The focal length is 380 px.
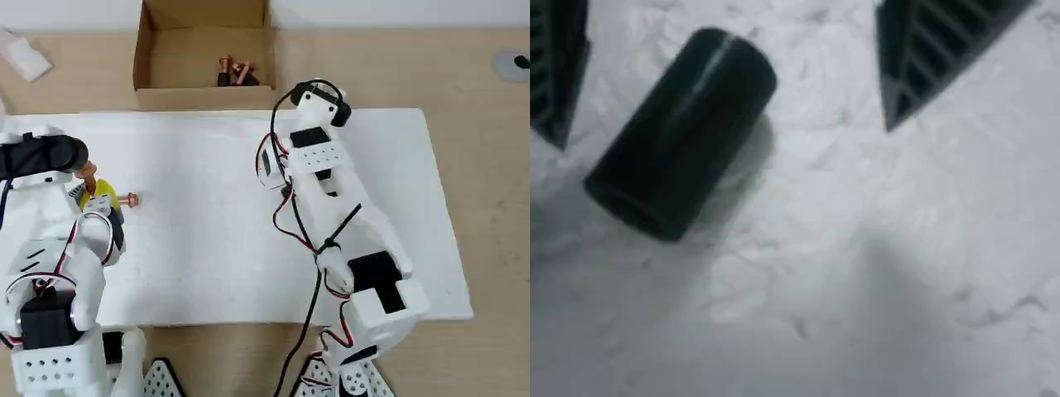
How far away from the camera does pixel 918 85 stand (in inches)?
3.28
